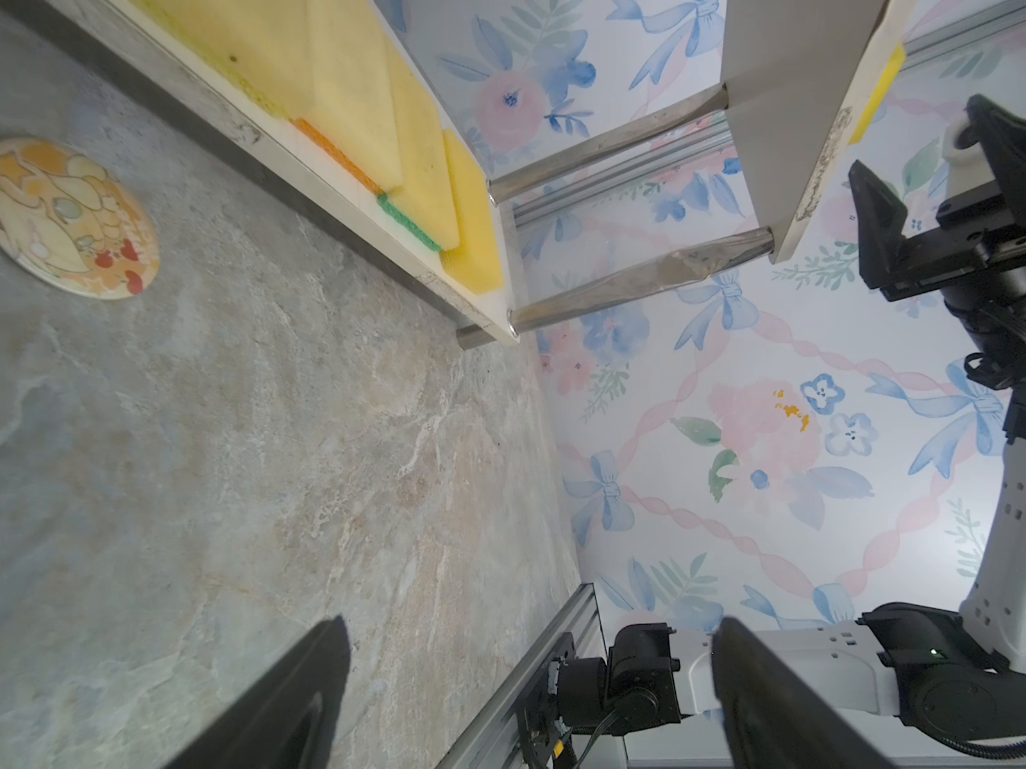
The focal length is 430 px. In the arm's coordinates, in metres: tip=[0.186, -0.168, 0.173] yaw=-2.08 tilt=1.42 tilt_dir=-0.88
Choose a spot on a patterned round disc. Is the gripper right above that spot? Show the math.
Patterned round disc: pixel (63, 216)
Spot straight below the gripper: (60, 700)
Error right in the image ≈ -0.087 m
Error up in the image ≈ 0.137 m
Image right, in the arm's axes = (cos(yaw), sin(yaw)) = (cos(-2.08), sin(-2.08)) = (-0.487, -0.873)
Image up, in the arm's axes = (-sin(yaw), cos(yaw)) = (0.873, -0.487)
Move = error right × image right + error up × image up = -0.087 × (-0.487, -0.873) + 0.137 × (0.873, -0.487) = (0.162, 0.009) m
New position = tip + move = (0.186, -0.168) + (0.162, 0.009) = (0.348, -0.159) m
Length of the move = √(0.162² + 0.009²) = 0.162 m
Lined up (within 0.02 m)? 0.162 ≥ 0.02, so no
